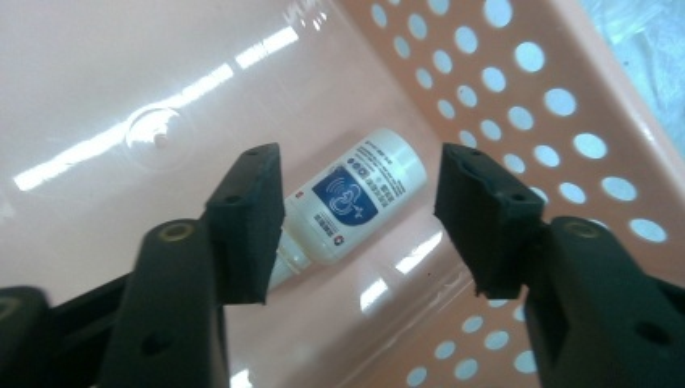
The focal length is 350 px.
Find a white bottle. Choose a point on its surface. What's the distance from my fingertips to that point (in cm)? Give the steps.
Where the fingertips would meet: pixel (358, 179), depth ≈ 10.8 cm
White bottle: pixel (346, 202), depth ≈ 13.5 cm
Forward = object depth - fingertip depth = 13.5 - 10.8 = 2.7 cm
Right of the fingertips ≈ -0.3 cm
Down from the fingertips ≈ 0.8 cm
Total distance = sqrt(forward^2 + right^2 + down^2) = sqrt(2.7^2 + (-0.3)^2 + 0.8^2) = 2.8 cm
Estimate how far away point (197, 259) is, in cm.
6.8
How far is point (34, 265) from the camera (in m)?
0.14
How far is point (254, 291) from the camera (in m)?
0.08
